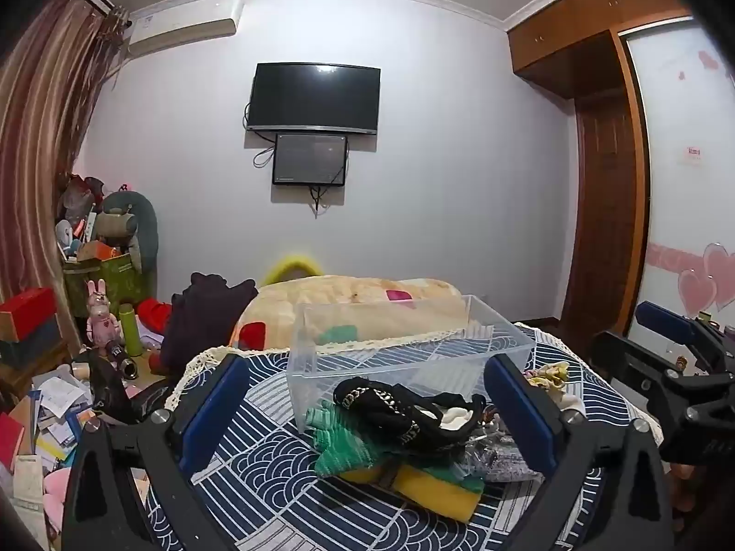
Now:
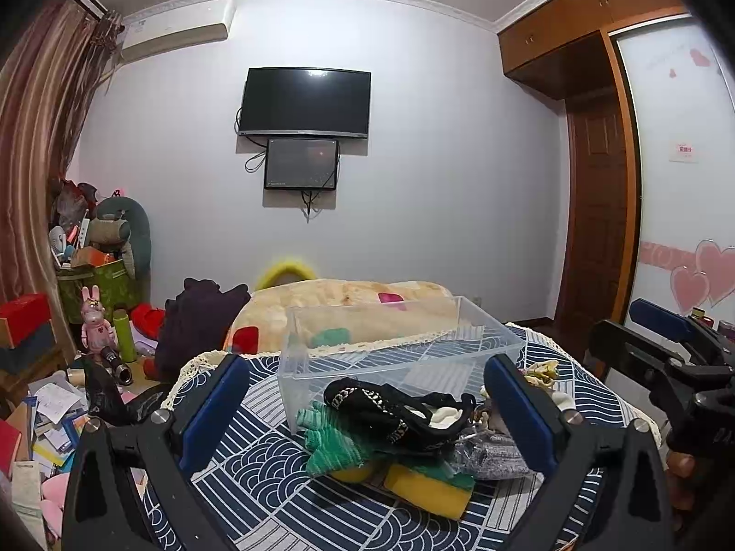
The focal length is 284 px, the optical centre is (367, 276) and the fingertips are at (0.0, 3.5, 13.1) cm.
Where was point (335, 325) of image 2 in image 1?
[343, 322]
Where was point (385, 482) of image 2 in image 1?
[394, 484]
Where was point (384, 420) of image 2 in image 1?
[396, 421]
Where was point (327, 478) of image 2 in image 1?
[335, 479]
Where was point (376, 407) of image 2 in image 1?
[388, 408]
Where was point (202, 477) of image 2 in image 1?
[207, 475]
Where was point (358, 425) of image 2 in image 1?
[368, 425]
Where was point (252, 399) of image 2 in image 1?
[260, 396]
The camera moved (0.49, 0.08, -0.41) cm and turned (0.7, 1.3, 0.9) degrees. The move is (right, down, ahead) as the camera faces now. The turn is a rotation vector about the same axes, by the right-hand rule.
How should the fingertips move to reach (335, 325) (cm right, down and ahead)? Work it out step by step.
Same point in image 1: (343, 322)
Lens distortion: small
With the camera's turn undone = (343, 322) rotated by (-0.7, -1.3, -0.9) degrees = (337, 326)
Disparity in x = 337 - 335 = 2 px, too small to triangulate
Depth ≈ 38.7 cm
Right of the camera = (x - centre x) · depth / focal length = (335 - 367) · 38.7 / 284 = -4.4 cm
Down from the camera = (y - centre y) · depth / focal length = (325 - 276) · 38.7 / 284 = 6.7 cm
Offset = (right, down, depth) - fingertips = (-4.4, 6.7, 38.7) - (0.0, 3.5, 13.1) = (-4.4, 3.2, 25.6) cm
Between the fingers? no
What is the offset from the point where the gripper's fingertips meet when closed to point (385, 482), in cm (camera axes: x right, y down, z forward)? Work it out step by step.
Same point in image 1: (394, 484)
Lens distortion: too large to triangulate
Depth ≈ 17.1 cm
Right of the camera ≈ 1.4 cm
Down from the camera ≈ 15.5 cm
Offset = (right, down, depth) - fingertips = (1.4, 15.5, 17.1) - (0.0, 3.5, 13.1) = (1.4, 12.0, 4.0) cm
Between the fingers? no
